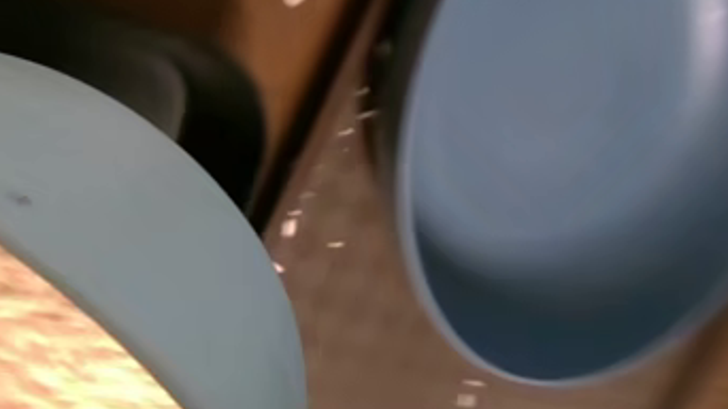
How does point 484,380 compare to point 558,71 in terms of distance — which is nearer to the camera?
point 558,71

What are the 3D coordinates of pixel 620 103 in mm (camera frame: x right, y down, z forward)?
(108, -43, 306)

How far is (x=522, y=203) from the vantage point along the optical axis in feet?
0.975

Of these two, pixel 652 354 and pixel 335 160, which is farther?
pixel 652 354

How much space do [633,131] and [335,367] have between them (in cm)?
16.6

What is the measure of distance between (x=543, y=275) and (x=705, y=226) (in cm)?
7.5

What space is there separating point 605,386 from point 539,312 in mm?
112

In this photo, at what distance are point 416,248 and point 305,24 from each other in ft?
0.271

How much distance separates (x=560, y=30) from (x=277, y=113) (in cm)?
12.0

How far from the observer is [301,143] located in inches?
9.23

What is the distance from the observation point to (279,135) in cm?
22.9

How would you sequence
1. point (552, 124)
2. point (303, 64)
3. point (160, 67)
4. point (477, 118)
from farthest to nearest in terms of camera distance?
point (552, 124)
point (477, 118)
point (303, 64)
point (160, 67)

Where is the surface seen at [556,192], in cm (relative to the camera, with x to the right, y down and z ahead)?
(8.1, -0.5, 30.5)

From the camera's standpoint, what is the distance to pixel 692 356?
0.417 metres

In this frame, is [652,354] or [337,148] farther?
[652,354]

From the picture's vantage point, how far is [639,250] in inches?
12.66

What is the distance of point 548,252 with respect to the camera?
0.312 m

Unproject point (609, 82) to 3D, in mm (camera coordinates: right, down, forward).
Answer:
(101, -51, 298)

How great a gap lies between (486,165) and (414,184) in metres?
0.036

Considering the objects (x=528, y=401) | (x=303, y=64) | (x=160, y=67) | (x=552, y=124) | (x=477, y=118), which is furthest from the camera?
(x=528, y=401)

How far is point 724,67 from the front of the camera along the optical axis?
0.309 m

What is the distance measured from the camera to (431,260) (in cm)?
26.6

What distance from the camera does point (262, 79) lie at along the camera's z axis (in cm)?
22.0
